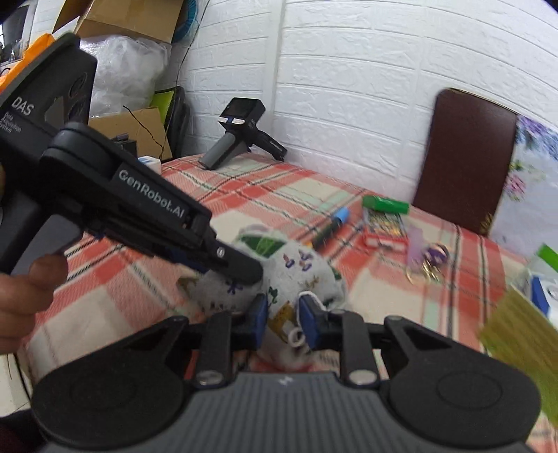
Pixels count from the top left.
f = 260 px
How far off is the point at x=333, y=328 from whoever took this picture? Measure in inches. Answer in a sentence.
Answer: The point at x=333, y=328 sits 3.6 in from the camera.
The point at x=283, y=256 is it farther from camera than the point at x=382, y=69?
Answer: no
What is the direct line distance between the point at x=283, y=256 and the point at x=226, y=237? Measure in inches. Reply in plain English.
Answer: Straight-line distance, the point at x=283, y=256 to the point at x=226, y=237: 5.8 in.
